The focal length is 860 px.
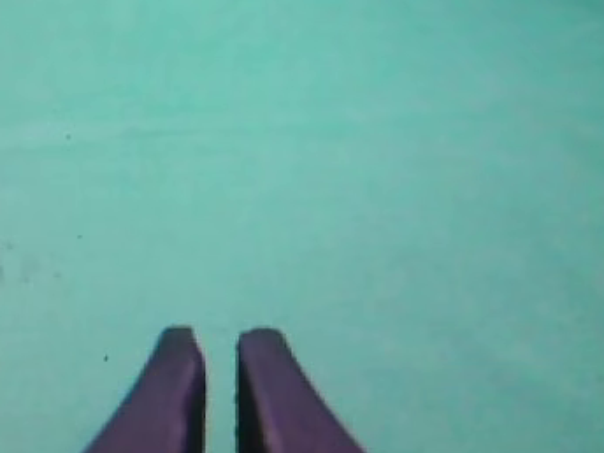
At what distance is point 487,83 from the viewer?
0.411m

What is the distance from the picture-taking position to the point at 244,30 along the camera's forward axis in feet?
1.494

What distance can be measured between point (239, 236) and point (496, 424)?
4.63 inches

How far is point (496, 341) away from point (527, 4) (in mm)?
227

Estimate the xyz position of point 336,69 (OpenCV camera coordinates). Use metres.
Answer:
(0.017, -0.078, 0.425)

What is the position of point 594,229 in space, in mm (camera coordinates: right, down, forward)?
(109, 0, 339)

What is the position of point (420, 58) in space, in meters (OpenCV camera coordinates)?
(0.059, -0.083, 0.428)

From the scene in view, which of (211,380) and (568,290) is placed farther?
(568,290)

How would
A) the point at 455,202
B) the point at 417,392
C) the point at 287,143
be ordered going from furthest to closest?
1. the point at 287,143
2. the point at 455,202
3. the point at 417,392

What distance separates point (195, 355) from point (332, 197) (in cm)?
25.3

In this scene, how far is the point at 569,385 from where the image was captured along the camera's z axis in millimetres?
290

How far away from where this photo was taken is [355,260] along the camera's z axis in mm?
331

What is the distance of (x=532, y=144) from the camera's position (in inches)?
14.82

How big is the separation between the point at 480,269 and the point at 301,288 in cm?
6.6

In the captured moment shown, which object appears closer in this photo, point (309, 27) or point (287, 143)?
point (287, 143)

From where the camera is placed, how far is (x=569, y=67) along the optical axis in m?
0.417

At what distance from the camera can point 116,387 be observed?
0.957 feet

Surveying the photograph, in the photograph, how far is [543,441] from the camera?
276 mm

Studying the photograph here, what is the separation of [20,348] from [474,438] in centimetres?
15.5

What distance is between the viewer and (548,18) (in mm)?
449

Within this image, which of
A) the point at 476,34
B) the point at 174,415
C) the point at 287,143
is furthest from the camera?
the point at 476,34

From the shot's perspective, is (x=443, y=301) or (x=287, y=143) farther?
(x=287, y=143)

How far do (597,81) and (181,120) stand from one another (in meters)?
0.192
